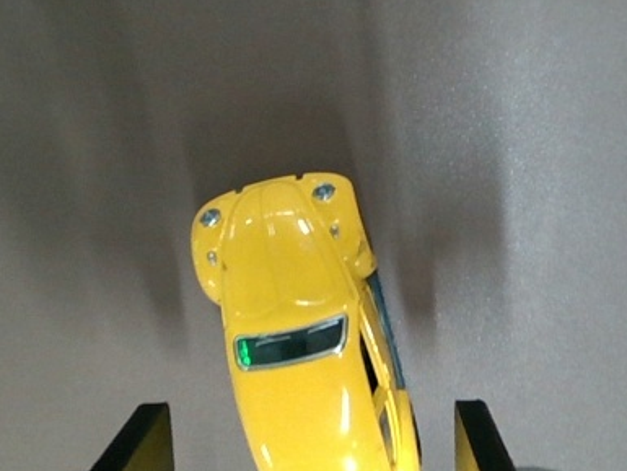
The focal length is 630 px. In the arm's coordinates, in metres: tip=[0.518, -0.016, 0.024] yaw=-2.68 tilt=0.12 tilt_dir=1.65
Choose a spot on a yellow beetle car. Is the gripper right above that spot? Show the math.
Yellow beetle car: pixel (308, 344)
Where the gripper would land: (314, 421)
Gap right in the picture ≈ 0.001 m
Gap up in the picture ≈ 0.027 m
Picture right, in the arm's axes = (cos(yaw), sin(yaw)) = (cos(-2.68), sin(-2.68)) = (-0.895, -0.445)
Picture up, in the arm's axes = (-sin(yaw), cos(yaw)) = (0.445, -0.895)
Move = gap right × picture right + gap up × picture up = 0.001 × (-0.895, -0.445) + 0.027 × (0.445, -0.895) = (0.011, -0.025) m
New position = tip + move = (0.518, -0.016) + (0.011, -0.025) = (0.529, -0.041) m
Length of the move = √(0.011² + (-0.025)²) = 0.027 m
Lined up (within 0.02 m)? 0.027 ≥ 0.02, so no
